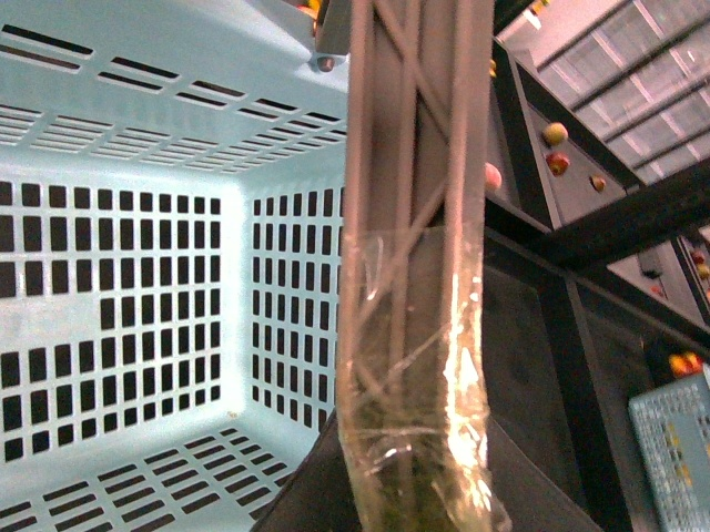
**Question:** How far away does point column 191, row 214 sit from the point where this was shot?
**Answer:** 33 centimetres

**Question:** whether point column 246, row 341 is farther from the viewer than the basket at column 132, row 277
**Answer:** Yes

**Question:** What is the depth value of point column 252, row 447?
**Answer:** 33 centimetres

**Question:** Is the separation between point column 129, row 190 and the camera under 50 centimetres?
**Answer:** Yes

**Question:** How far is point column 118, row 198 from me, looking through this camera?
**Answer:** 29 centimetres

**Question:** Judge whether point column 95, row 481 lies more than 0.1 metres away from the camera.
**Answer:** Yes

